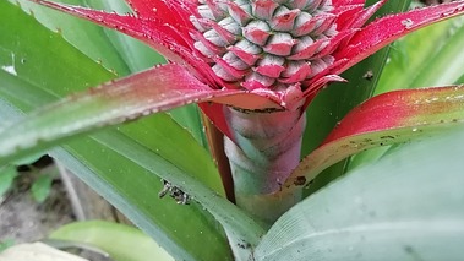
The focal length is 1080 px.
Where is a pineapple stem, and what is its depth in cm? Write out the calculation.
Location: (263, 157)
Edge pixels: (261, 218), (265, 112)
Apparent size = √((265 − 261)² + (218 − 112)²) = 106 px
True size ≈ 5.1 cm
Depth = focal length × true size ÷ apparent size = 1080 × 5.1 ÷ 106 = 52.0 cm
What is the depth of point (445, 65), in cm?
71.6
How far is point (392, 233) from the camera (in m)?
0.363
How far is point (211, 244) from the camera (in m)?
0.582
